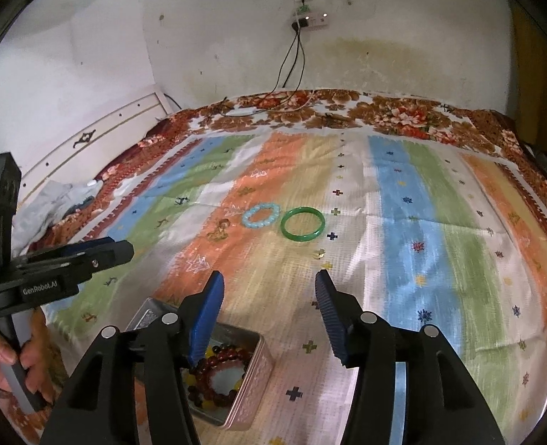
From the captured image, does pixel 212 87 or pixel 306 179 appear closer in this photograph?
pixel 306 179

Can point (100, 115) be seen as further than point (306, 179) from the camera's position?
Yes

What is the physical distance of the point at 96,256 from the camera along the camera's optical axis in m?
0.116

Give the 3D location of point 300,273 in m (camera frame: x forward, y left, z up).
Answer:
(0.287, -0.036, -0.069)

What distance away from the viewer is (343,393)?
157 mm

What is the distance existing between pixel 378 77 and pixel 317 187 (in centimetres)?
78.2

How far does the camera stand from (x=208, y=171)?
0.559 metres

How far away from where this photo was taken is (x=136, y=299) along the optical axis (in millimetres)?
267

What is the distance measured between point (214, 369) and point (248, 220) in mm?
255

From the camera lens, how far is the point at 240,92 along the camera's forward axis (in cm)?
101.4

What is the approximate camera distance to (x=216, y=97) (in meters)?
1.063

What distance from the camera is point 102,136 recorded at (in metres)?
0.772

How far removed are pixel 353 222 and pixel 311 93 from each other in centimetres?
81.6

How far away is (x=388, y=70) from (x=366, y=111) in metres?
0.292

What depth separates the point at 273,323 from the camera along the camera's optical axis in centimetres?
23.7

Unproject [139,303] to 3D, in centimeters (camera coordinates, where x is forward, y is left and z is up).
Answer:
(26.4, 19.7, -11.8)

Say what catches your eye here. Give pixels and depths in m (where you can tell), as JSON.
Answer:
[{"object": "light blue bead bracelet", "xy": [261, 215]}, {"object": "white headboard", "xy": [95, 143], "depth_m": 0.738}, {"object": "wall socket", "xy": [309, 17]}, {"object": "metal tin", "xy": [254, 379], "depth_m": 0.144}, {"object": "green bangle", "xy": [302, 224]}, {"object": "small gold ring", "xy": [321, 253]}]

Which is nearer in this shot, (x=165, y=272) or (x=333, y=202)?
(x=165, y=272)
